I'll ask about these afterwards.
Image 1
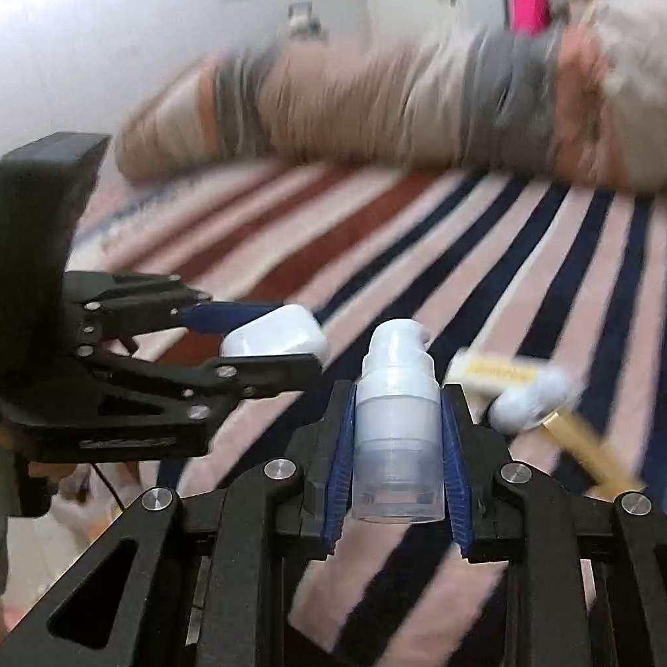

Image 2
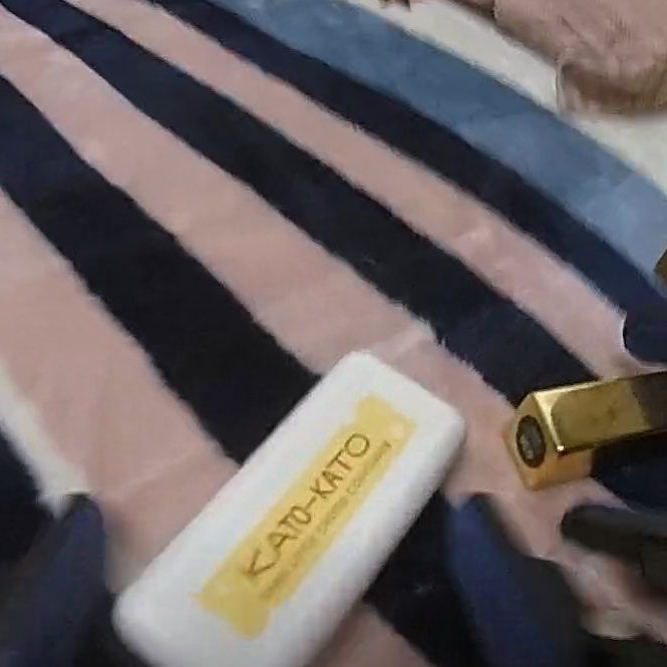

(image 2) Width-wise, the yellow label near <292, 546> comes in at 1.3 cm.
